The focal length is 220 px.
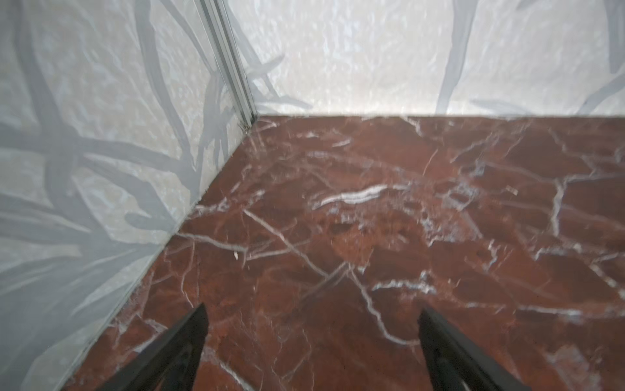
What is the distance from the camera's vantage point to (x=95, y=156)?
0.822ft

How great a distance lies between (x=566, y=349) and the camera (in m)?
0.16

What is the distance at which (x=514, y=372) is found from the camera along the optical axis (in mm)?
156

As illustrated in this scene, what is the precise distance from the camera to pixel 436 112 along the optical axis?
1.339ft

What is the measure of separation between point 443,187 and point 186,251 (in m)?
0.32

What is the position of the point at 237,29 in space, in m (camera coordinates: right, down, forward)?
(-0.134, -0.278, 0.395)

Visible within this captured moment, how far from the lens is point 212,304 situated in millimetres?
217

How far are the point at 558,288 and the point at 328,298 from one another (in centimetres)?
19.5

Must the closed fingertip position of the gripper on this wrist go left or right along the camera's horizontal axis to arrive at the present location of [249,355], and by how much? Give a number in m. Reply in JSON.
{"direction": "left", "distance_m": 0.051}

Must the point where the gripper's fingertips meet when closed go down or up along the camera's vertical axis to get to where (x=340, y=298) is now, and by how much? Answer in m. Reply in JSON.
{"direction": "down", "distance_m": 0.039}

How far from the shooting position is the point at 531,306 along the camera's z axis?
179mm

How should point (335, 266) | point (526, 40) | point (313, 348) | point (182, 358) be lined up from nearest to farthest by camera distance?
1. point (182, 358)
2. point (313, 348)
3. point (335, 266)
4. point (526, 40)

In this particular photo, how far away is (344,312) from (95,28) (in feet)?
1.25

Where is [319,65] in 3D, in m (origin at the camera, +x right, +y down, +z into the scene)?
(0.015, -0.223, 0.407)

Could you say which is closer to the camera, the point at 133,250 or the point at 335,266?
the point at 335,266

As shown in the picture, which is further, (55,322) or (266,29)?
(266,29)

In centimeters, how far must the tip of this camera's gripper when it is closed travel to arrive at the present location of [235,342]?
13.7

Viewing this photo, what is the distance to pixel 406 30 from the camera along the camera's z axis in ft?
1.12

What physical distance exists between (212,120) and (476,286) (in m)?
0.45

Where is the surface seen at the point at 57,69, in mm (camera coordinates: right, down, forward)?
(-251, -115, 216)

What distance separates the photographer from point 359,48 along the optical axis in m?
0.37

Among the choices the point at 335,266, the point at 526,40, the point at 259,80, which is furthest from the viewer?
the point at 259,80

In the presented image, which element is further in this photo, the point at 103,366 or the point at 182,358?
the point at 103,366

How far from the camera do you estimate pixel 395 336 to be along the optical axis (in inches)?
7.05

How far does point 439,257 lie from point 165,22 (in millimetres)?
453

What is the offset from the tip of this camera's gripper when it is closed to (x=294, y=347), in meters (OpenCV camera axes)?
(-0.013, 0.069, 0.090)

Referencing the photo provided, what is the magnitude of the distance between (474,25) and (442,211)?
0.27m
